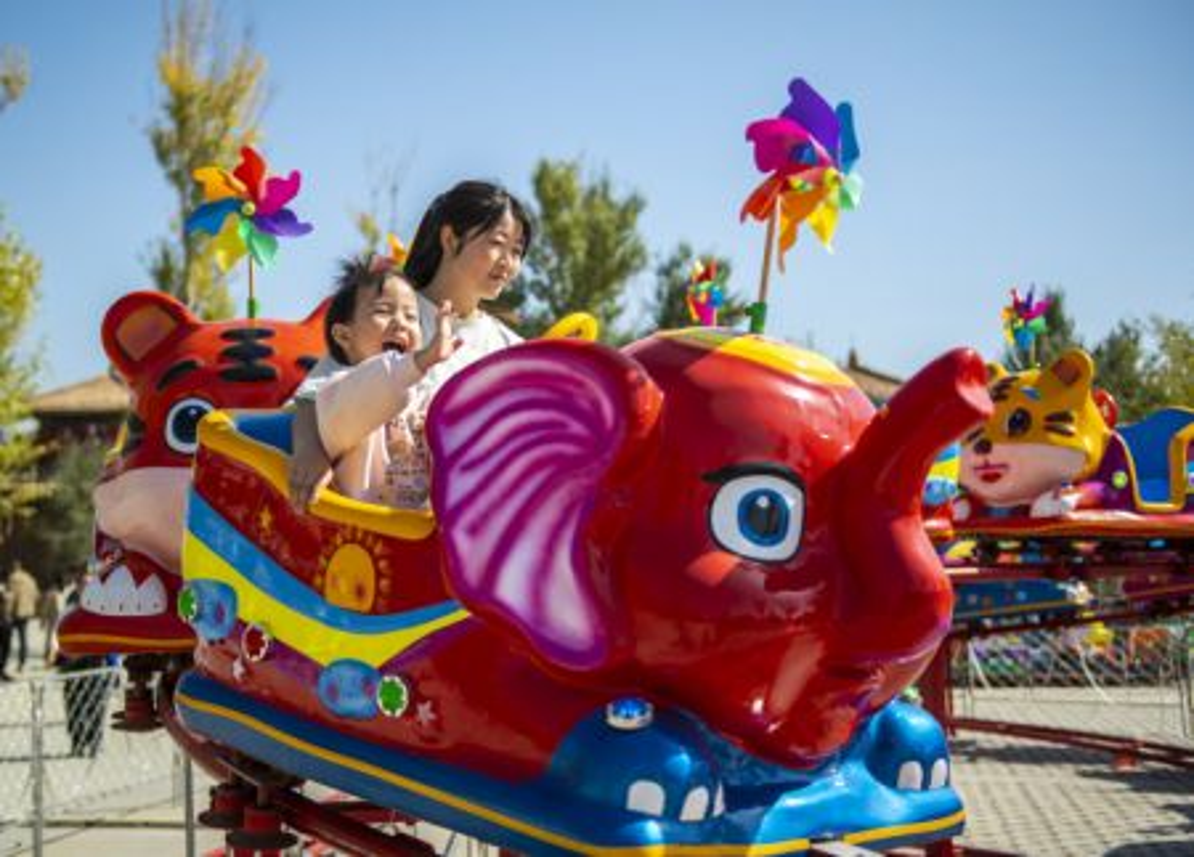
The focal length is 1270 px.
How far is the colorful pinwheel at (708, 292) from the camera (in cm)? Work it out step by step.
Edges: (706, 258), (706, 326)
Real size: about 25.2 cm
Size in the image = 326 - 258 = 68 px
Depth = focal length * real size / size in the image = 1270 * 25.2 / 68 = 470.6 cm
